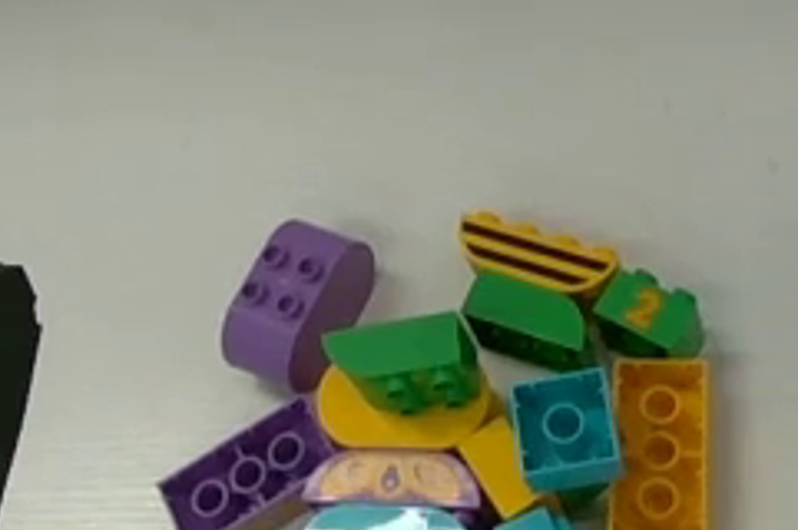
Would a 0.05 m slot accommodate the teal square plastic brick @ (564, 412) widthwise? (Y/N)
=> Y
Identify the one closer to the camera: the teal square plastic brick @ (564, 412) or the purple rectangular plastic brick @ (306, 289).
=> The teal square plastic brick is closer.
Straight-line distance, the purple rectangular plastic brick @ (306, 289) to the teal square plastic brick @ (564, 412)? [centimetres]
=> Close to 11.4 cm.
